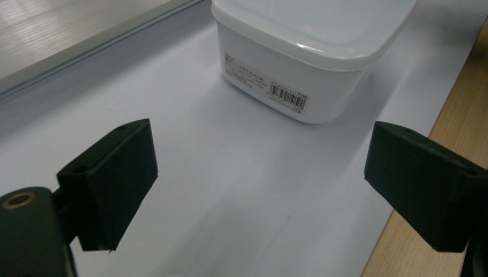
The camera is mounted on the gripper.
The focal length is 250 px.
**Question:** What depth does the camera see the tub at (311, 52) at, in inches? No need to be exact. Number only.
**Answer:** 5

**Question:** Range to the spot at pixel (105, 153), in inches? No need to be exact. Number only.
**Answer:** 3

**Question:** Nearer to camera: the spot at pixel (244, 62), or the spot at pixel (91, 11)?
**Answer:** spot at pixel (244, 62)

